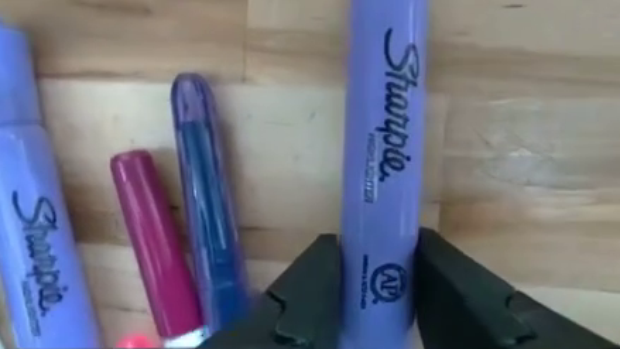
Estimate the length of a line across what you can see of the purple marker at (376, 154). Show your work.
True size ≈ 1.6 cm
Endpoints: (343, 153), (423, 157)
Size in pixels = sqrt((423 - 343)^2 + (157 - 153)^2) = 80 px
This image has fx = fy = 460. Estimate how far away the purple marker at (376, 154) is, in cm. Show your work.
Distance = focal length * true size / size in pixels = 460 * 1.6 / 80 = 9.2 cm
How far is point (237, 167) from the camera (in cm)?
10.4
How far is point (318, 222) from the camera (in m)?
0.104
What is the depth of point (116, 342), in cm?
11.3
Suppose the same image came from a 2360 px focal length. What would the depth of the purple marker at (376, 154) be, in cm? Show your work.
Distance = focal length * true size / size in pixels = 2360 * 1.6 / 80 = 47.2 cm
